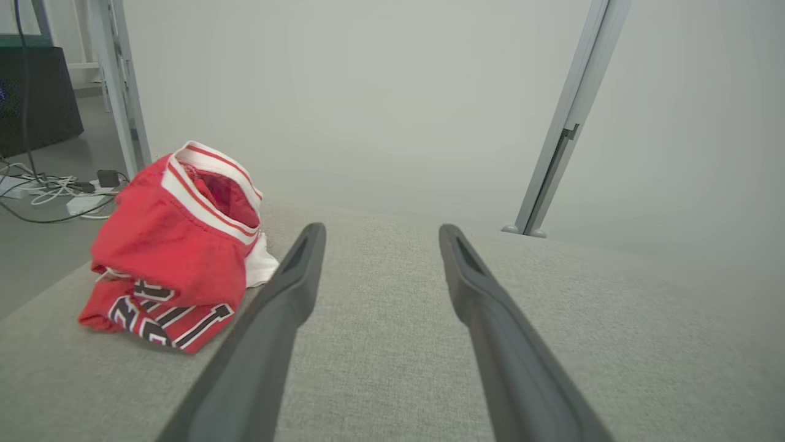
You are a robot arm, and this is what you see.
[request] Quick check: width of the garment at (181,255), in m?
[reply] 0.160
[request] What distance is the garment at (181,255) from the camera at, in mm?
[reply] 197
